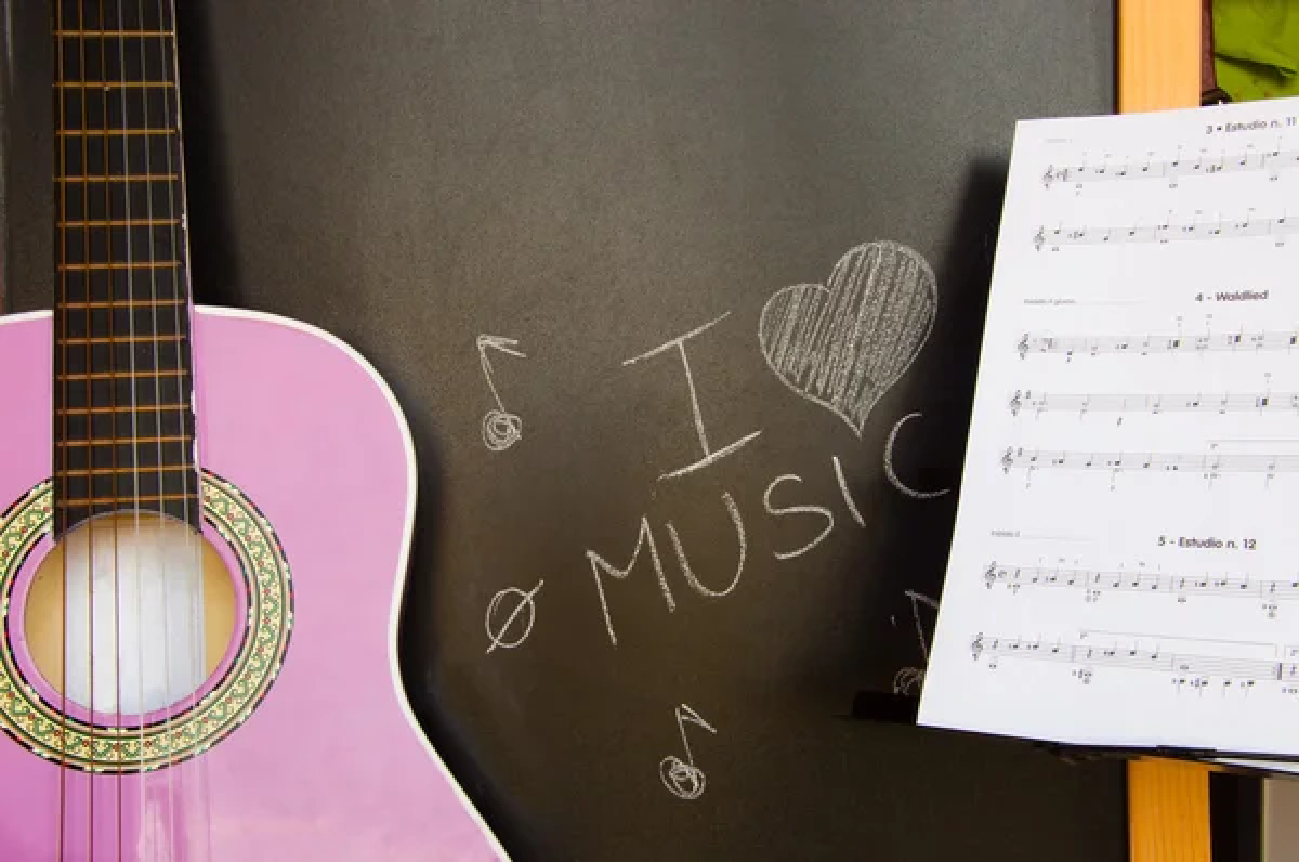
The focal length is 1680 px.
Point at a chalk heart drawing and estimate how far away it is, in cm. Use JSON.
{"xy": [851, 328], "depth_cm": 71.4}
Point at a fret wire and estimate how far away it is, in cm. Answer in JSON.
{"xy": [122, 499], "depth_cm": 68.4}
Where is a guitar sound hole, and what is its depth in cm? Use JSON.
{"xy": [130, 616], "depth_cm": 69.4}
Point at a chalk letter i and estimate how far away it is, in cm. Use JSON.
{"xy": [693, 401], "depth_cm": 72.5}
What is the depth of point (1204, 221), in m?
0.652
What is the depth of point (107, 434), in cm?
68.6
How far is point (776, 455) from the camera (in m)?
0.719
